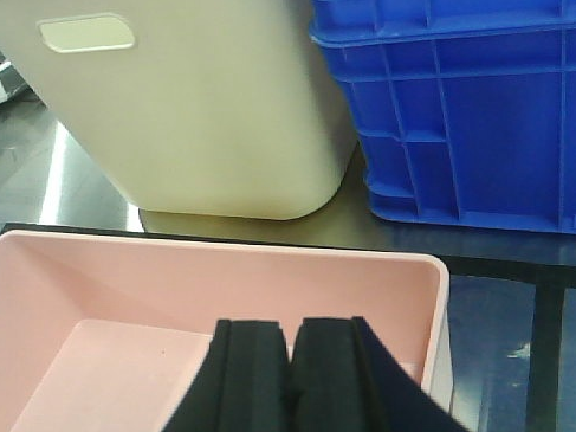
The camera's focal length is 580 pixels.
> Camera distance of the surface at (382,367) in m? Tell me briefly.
0.096 meters, roughly.
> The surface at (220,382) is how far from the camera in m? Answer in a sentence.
It's 0.094 meters away.
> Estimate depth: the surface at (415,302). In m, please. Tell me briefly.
Maybe 0.321 meters.
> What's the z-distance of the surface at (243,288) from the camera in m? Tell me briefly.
Close to 0.369 meters.
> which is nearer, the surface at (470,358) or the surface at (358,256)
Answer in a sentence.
The surface at (358,256) is closest.
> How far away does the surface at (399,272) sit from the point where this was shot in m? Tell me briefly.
0.307 meters or so.
